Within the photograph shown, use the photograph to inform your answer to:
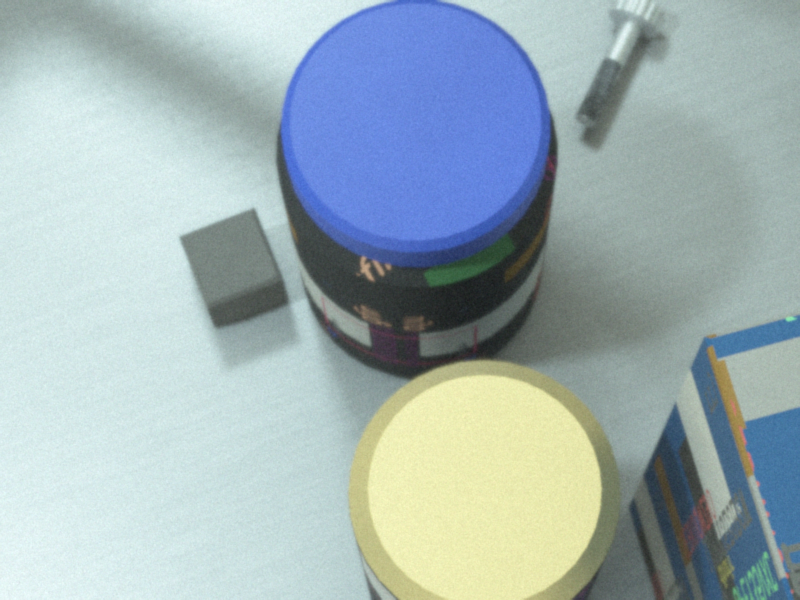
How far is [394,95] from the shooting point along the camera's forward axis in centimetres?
46.9

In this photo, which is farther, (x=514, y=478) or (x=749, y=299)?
(x=749, y=299)

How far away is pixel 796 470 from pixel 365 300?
0.465ft

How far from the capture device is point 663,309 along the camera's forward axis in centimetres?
57.1

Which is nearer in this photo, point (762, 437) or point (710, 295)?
point (762, 437)

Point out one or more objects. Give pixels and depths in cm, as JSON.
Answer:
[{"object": "bolt", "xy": [619, 51], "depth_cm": 58.0}, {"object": "block", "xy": [234, 267], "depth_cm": 55.5}]

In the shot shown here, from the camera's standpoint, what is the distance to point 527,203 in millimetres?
471

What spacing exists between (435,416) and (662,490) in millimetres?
83

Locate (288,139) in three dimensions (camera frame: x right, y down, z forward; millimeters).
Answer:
(-24, -34, 468)

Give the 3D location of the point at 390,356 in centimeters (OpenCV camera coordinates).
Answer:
(-0.2, 1.4, 54.3)

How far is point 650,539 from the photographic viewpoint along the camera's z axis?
1.743ft

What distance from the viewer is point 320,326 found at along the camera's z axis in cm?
56.5

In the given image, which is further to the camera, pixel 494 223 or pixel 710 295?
pixel 710 295

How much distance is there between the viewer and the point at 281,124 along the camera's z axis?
0.47 m

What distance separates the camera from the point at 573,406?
430 mm

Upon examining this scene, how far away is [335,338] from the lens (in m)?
0.56

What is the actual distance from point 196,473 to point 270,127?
0.10 meters

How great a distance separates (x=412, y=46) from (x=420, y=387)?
0.271ft
